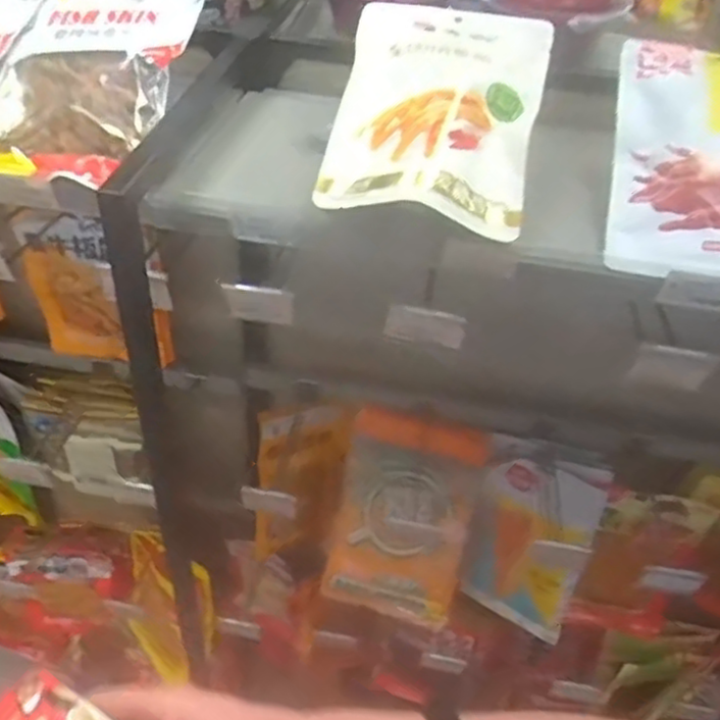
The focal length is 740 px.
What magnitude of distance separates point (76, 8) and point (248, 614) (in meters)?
0.892

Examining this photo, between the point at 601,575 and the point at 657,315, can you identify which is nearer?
the point at 657,315

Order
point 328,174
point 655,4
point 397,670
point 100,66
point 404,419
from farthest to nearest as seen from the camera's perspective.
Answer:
point 655,4
point 397,670
point 404,419
point 100,66
point 328,174

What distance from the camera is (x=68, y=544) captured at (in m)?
1.121

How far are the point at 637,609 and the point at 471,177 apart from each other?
723 millimetres

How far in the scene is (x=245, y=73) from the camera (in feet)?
2.526

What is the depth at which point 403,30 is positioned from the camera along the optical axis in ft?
2.078

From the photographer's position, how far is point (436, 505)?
0.986m

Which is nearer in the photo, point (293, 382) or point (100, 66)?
point (100, 66)

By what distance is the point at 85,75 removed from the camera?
0.616m

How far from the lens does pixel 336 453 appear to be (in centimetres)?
99.5

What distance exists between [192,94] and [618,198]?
1.195ft

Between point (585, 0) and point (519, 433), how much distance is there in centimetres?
51.9

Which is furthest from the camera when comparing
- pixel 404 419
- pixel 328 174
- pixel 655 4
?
pixel 655 4

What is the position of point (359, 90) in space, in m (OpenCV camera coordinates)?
(-0.001, -0.214, 0.599)

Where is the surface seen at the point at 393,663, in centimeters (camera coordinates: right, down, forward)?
(5.2, 48.2, 115.0)

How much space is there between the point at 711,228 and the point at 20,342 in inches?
32.95

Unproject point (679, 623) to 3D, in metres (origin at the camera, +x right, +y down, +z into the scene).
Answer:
(0.464, 0.384, 1.065)

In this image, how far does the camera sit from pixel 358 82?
1.978 ft

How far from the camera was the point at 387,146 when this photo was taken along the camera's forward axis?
58.2 cm

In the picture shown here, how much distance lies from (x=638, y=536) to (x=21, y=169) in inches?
32.06

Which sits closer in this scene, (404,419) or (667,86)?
(667,86)

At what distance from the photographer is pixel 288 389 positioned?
3.234 feet
